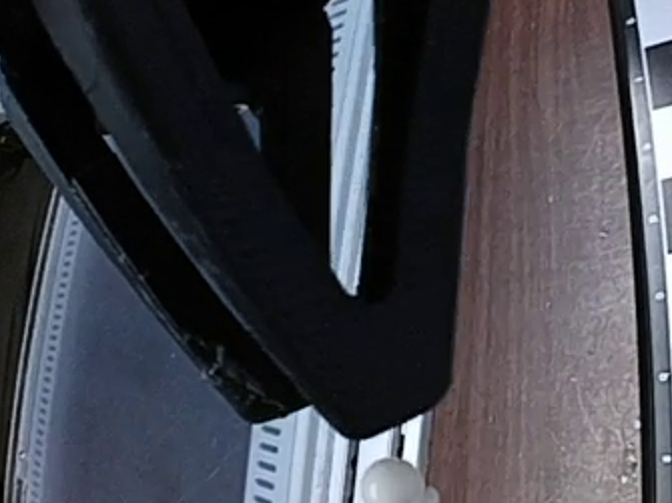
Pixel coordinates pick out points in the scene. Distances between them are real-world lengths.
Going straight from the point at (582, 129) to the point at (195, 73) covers 26.9 cm.
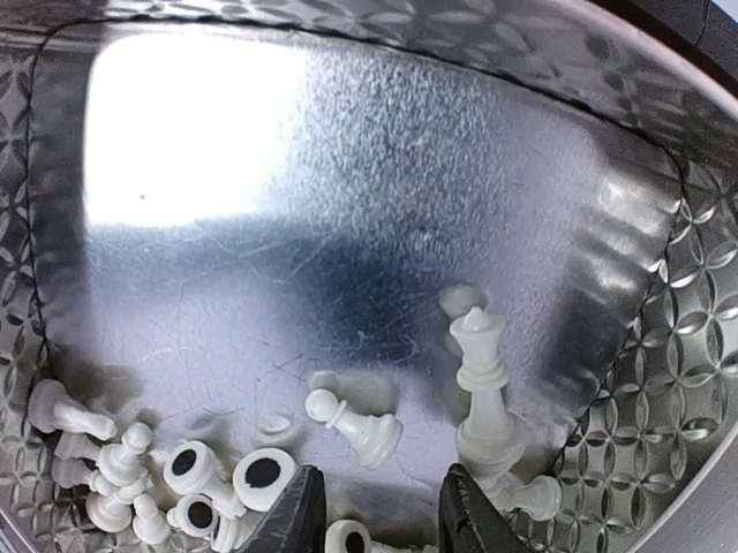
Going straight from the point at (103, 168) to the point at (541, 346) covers 11.8 cm.
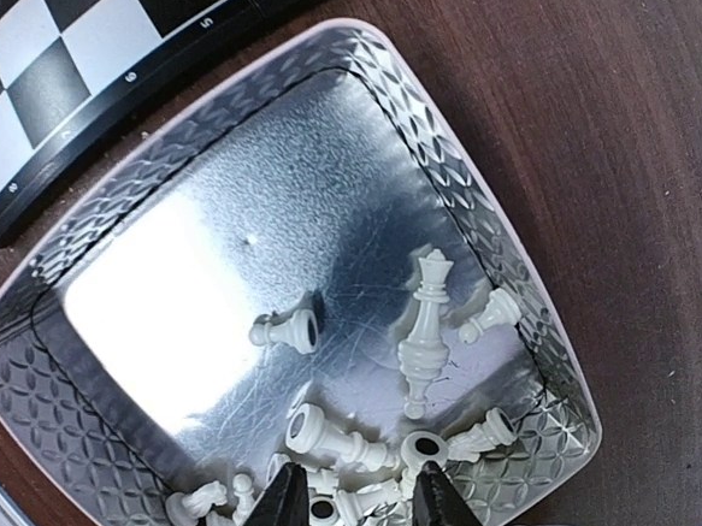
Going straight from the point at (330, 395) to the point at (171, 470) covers 8.3 cm.
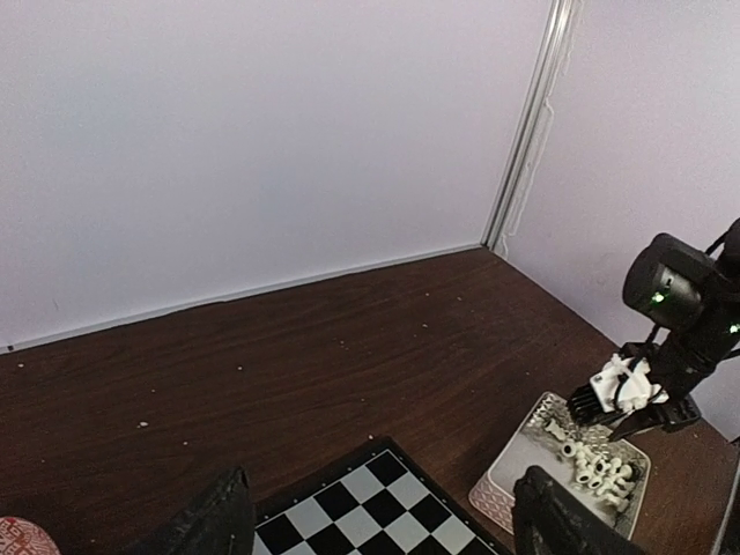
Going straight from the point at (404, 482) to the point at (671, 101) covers 74.4 cm.
